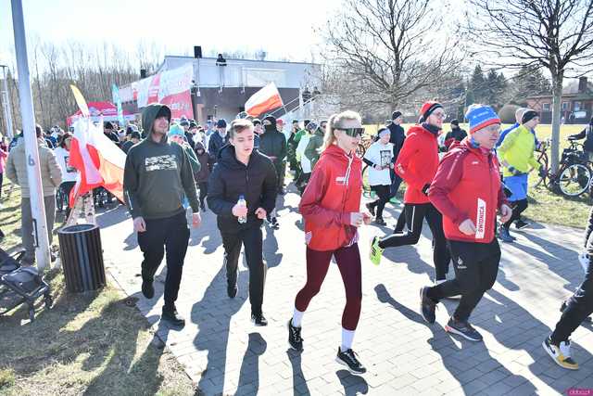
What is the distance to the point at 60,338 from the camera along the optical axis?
4.44 m

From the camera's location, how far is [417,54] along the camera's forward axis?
1620 centimetres

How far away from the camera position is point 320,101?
23.6 m

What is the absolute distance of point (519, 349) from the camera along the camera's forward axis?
402 centimetres

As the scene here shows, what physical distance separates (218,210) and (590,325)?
3952mm

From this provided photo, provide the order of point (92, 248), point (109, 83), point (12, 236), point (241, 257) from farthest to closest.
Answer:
point (109, 83), point (12, 236), point (241, 257), point (92, 248)

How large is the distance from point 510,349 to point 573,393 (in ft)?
2.35

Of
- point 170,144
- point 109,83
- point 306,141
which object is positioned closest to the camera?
point 170,144

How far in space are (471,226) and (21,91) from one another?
5.76m

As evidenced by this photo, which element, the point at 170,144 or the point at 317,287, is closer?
the point at 317,287

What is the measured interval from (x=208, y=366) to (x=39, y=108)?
5903cm

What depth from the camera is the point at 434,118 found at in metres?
5.07

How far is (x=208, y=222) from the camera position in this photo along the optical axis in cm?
987

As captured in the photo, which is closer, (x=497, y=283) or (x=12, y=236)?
(x=497, y=283)

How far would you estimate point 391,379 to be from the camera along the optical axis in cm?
357

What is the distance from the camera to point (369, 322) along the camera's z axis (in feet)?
15.2

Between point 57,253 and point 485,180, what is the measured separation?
21.4 ft

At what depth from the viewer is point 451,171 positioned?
381 centimetres

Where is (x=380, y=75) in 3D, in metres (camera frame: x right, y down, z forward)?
(3.16, -4.60, 16.44)

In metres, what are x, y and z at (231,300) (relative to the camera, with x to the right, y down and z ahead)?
(-0.79, 1.25, 5.30)

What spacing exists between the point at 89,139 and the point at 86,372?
334 cm

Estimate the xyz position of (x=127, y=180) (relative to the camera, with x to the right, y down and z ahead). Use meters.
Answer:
(-1.75, -0.18, 4.53)

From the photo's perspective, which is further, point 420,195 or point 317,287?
point 420,195
